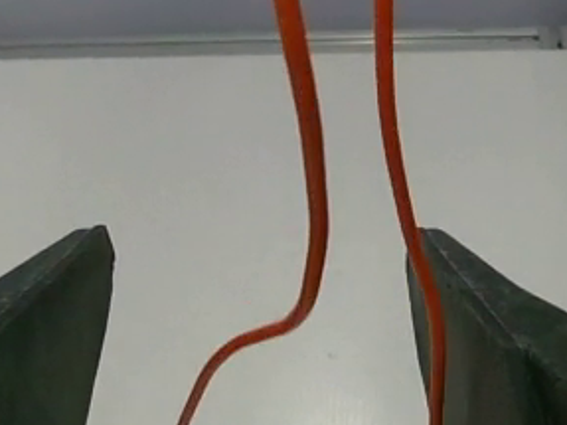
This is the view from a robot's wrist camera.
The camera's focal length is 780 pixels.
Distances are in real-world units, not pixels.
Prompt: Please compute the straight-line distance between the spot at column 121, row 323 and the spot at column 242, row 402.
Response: 4.1 inches

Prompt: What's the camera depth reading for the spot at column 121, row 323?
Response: 20.7 inches

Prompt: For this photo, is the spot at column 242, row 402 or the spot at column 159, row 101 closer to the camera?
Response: The spot at column 242, row 402

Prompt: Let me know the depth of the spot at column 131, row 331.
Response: 20.5 inches

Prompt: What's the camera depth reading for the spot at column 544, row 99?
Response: 23.6 inches

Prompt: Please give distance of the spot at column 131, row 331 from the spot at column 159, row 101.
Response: 8.8 inches

